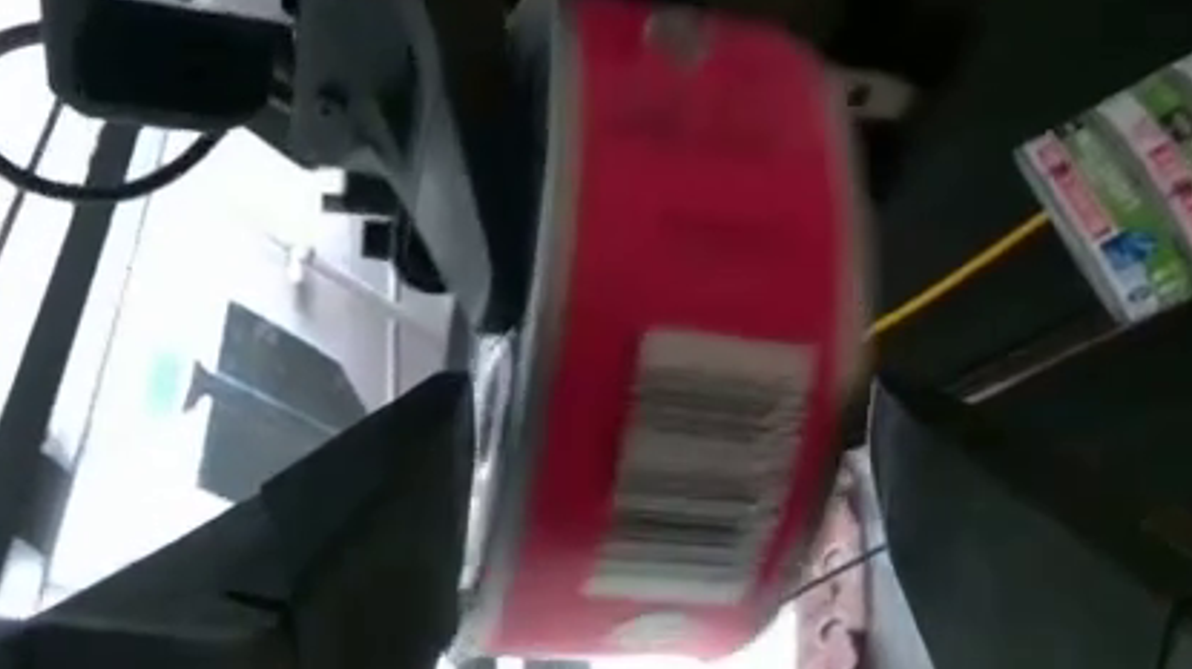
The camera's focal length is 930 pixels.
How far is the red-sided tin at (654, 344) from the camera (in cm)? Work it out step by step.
Physical span ≈ 3.8 cm
Edges: (527, 319), (854, 384)
Apparent span = √((854 − 527)² + (384 − 319)²) = 333 px
Distance from the camera = focal length × physical span / apparent span = 930 × 3.8 / 333 = 10.6 cm
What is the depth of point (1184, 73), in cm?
35.2
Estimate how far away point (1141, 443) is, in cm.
128.9
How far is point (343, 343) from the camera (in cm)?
278.8
